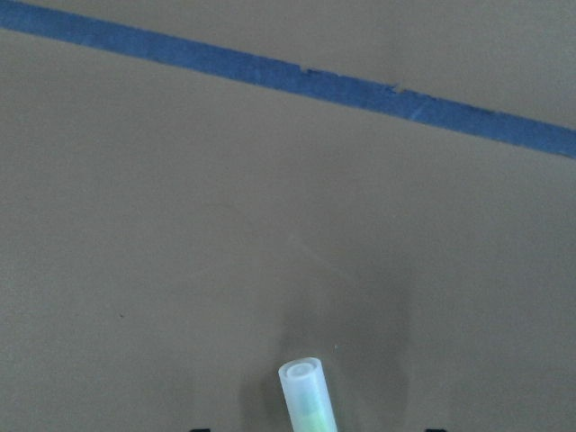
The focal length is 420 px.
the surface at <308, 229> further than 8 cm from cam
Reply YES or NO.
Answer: YES
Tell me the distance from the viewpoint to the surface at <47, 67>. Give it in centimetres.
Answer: approx. 14.9 cm
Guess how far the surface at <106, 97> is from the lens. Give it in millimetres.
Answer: approx. 150 mm
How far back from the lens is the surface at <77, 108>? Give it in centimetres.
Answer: approx. 15.0 cm
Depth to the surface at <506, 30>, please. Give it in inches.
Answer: approx. 5.8 in
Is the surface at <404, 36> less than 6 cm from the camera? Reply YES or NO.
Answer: NO
